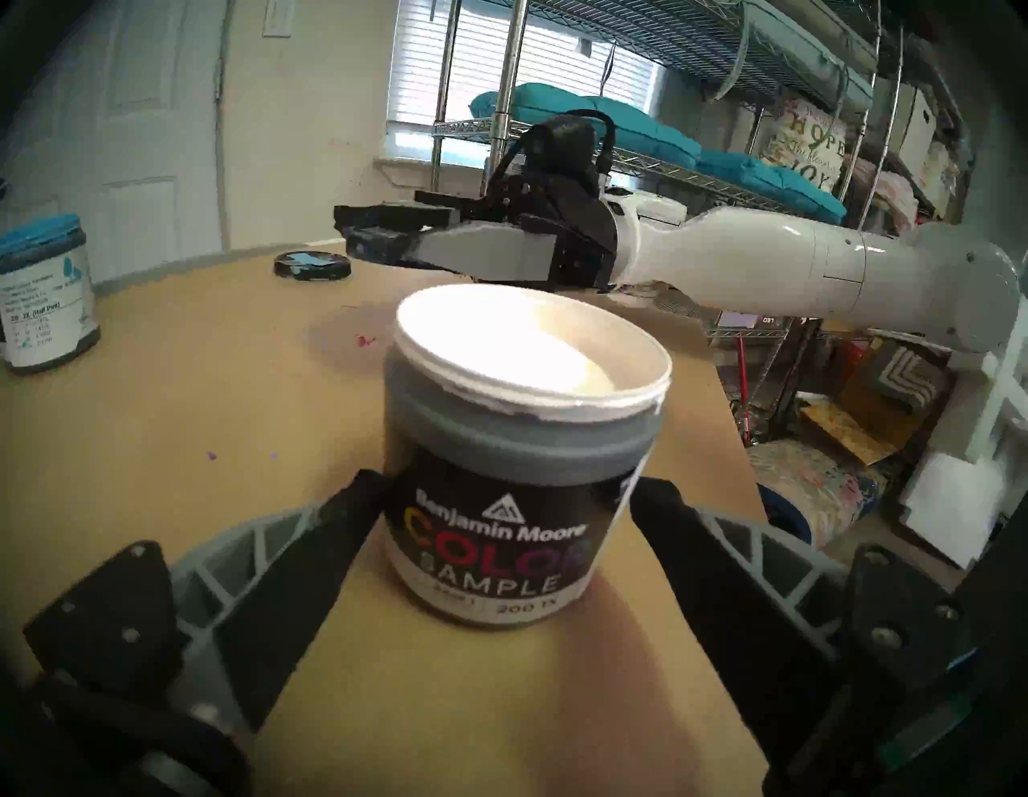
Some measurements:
Find the depth of the paint jar at [526, 397]. I need it in inches. A rough figure will do. Leave out the unit. 3
I'm curious how long the paint jar at [526, 397] is. I need it in inches. A rough figure will do. Leave out the unit. 4
Let me know whether the paint jar at [526, 397] exceeds 4 inches in width. (Y/N) N
